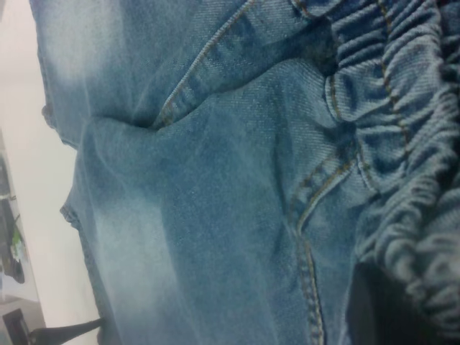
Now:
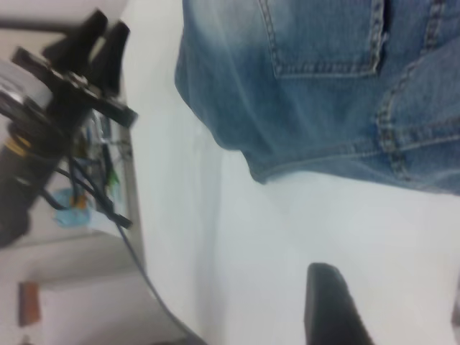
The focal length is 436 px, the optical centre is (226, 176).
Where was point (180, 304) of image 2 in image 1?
out of view
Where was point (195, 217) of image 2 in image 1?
[78, 269]
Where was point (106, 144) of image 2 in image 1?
[6, 201]
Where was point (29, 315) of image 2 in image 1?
out of view
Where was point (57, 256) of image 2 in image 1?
out of view
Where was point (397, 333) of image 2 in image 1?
out of view
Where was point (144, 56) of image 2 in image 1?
[16, 104]
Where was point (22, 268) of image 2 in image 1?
out of view
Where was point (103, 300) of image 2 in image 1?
out of view
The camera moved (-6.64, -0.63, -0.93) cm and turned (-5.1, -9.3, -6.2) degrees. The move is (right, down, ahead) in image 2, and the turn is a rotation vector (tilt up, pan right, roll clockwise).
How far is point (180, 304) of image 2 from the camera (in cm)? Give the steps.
In image 1: out of view, so can't triangulate
Depth by eye ≈ 76.8 cm
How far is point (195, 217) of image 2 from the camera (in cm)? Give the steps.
In image 1: (78, 269)
Lens distortion: small
With the camera's turn undone = (78, 269) rotated by (5.1, 9.3, 6.2) degrees = (148, 214)
Shift in x = 148 − 195 = -47 px
Pixels from centre = 148 − 226 = -78 px
Depth = (focal length × move right − pixels from centre × move ahead) / shift = (436 × (-6.64) − (-78) × (-0.93)) / (-47) = (-2895.04 − 72.54) / (-47) = -2967.58 / (-47) = 63.1 cm
